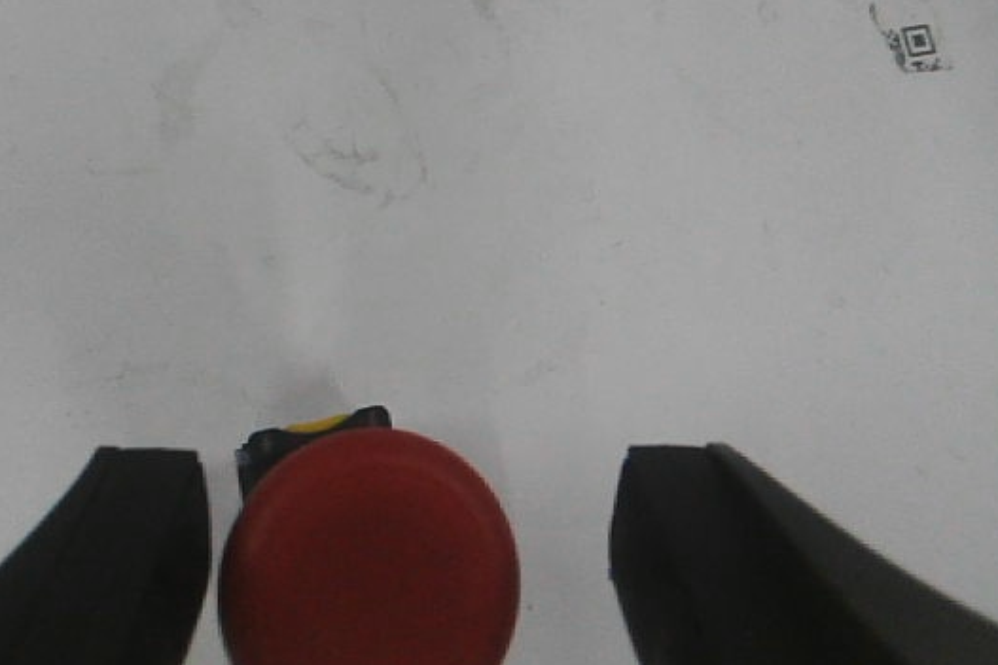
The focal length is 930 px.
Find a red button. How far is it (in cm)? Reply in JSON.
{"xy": [370, 593], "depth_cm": 12.3}
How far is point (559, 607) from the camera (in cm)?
20.8
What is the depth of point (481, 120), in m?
0.222
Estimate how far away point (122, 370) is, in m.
0.199
